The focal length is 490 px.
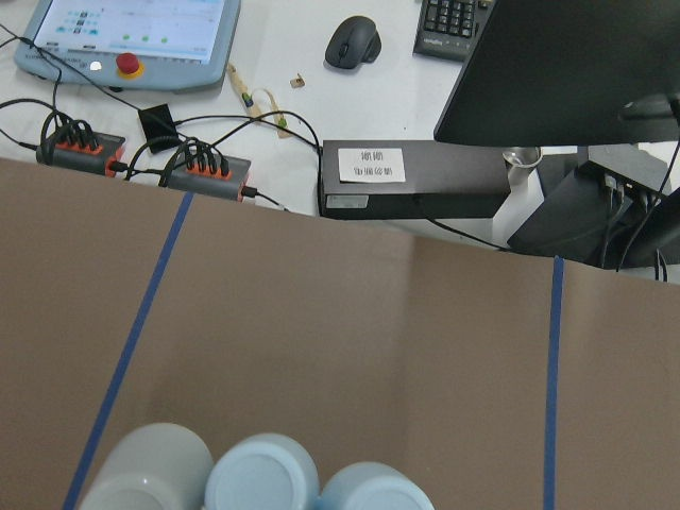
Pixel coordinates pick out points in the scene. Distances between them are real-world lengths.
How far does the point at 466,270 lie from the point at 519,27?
232mm

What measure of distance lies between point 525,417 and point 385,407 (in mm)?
130

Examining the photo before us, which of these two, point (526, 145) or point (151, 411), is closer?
point (151, 411)

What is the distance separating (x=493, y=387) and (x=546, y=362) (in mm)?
60

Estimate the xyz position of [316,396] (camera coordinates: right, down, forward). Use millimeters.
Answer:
(-23, 132, 451)

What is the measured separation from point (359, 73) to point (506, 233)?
1.073 feet

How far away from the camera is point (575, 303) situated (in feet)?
1.638

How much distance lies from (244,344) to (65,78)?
0.494 metres

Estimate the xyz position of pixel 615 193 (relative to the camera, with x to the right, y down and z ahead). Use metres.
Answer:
(0.350, -0.076, 0.626)

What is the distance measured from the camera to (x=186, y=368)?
1.494 feet

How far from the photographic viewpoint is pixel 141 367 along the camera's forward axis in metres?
0.454

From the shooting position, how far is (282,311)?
482 millimetres

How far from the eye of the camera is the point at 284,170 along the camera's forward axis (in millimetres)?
670

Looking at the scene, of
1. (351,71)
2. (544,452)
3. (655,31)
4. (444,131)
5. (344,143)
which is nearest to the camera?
(655,31)

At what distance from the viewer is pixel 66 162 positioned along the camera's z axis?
62.3cm

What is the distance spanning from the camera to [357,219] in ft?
2.082

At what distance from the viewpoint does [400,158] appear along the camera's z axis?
0.606 m

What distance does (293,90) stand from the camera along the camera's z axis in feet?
2.384

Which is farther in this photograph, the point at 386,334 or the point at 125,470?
the point at 386,334

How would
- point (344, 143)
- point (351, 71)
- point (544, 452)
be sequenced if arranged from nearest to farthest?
point (544, 452) → point (344, 143) → point (351, 71)

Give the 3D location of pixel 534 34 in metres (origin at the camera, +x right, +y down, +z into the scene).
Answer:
(0.154, -0.174, 0.390)

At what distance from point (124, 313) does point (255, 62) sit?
1.472 ft
